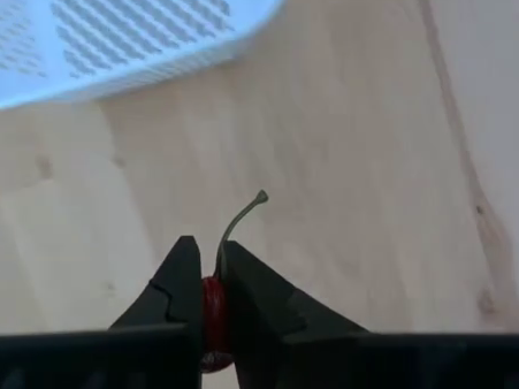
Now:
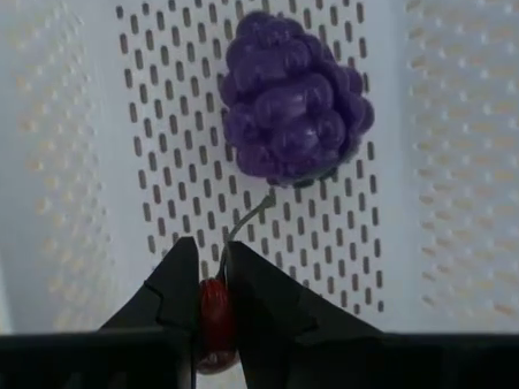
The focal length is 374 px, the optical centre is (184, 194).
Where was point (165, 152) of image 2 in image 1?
out of view
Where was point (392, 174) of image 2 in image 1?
out of view
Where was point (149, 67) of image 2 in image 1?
out of view
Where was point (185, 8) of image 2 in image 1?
out of view
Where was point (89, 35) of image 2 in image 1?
out of view
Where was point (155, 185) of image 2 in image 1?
out of view
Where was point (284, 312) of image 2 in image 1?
on the gripper
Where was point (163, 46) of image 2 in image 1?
out of view
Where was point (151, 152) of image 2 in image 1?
out of view
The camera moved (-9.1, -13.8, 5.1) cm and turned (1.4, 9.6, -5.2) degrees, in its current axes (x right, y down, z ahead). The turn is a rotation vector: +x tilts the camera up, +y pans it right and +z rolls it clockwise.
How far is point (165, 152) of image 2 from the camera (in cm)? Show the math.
Same point in image 1: out of view, so can't triangulate
Depth by eye: about 15.4 cm
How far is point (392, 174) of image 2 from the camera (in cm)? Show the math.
Same point in image 1: out of view, so can't triangulate
Depth by eye: about 15.0 cm
